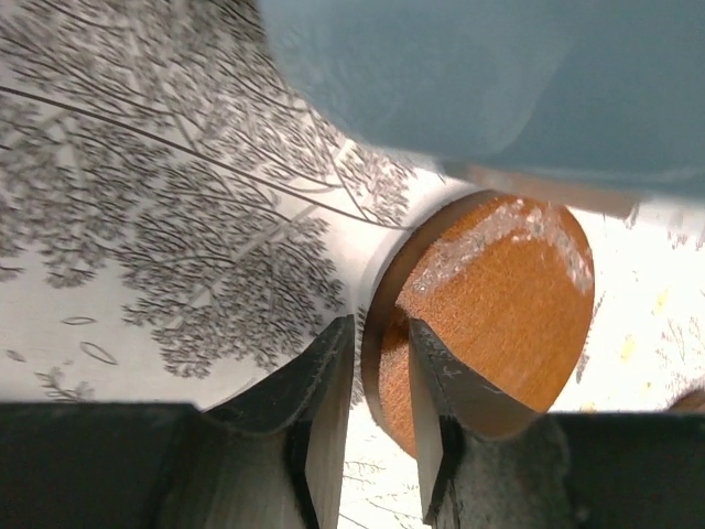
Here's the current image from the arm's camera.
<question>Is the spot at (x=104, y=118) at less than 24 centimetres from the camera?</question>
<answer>Yes.</answer>
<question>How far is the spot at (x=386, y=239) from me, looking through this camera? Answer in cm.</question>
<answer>It's about 15.2 centimetres away.</answer>
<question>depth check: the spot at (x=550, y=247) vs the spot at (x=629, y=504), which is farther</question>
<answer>the spot at (x=550, y=247)</answer>
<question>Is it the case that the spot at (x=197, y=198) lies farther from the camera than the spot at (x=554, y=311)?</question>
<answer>No.</answer>
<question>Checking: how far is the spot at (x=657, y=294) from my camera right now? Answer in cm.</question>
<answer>Estimated at 24.6 centimetres.</answer>
